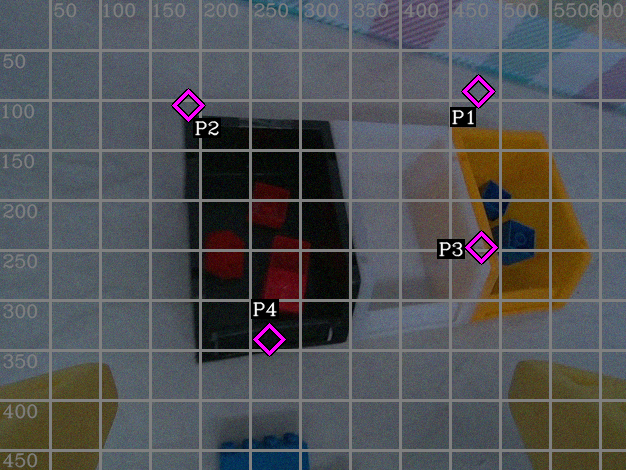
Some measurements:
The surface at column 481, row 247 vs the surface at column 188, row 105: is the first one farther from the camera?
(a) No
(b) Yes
(a) No
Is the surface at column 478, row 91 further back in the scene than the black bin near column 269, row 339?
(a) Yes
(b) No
(a) Yes
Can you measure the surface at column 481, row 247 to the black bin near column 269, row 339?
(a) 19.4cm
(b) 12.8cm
(a) 19.4cm
